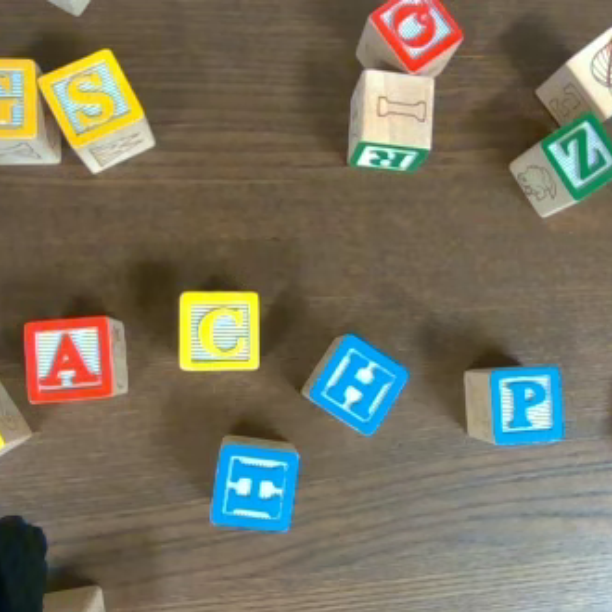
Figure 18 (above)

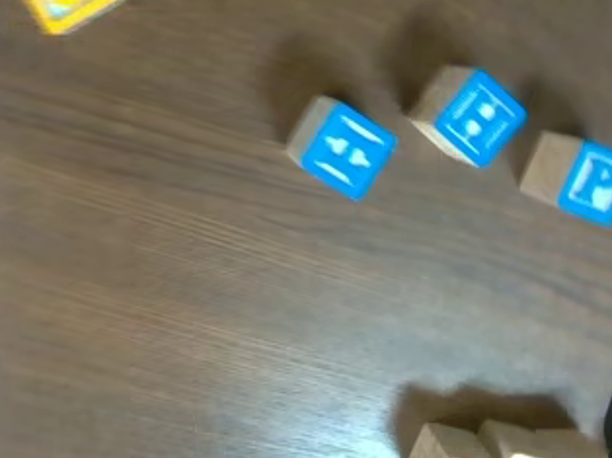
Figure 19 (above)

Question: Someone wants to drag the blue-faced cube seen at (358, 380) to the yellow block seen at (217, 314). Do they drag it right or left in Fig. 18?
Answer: Left.

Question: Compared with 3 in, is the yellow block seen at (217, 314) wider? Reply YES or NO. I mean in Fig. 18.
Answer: NO.

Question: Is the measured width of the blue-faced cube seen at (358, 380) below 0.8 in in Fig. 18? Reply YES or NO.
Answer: NO.

